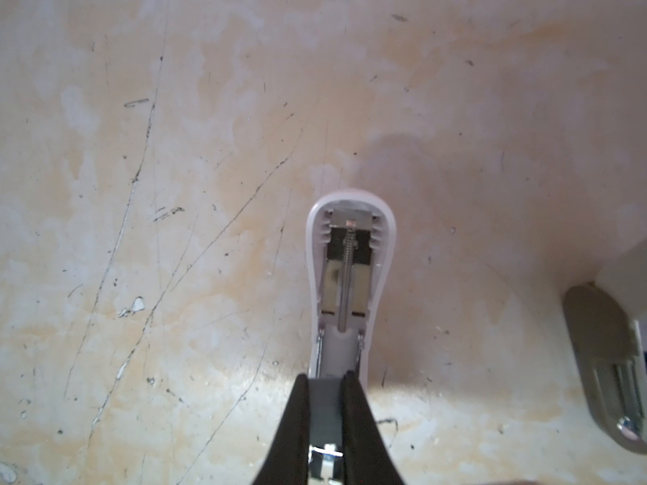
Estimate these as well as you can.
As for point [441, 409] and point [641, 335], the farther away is point [441, 409].
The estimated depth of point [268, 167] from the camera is 4.8 inches.
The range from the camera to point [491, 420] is 4.6 inches.
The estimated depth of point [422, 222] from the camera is 4.6 inches.
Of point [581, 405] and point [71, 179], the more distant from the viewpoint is point [71, 179].
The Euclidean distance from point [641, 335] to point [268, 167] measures 5.7 inches.
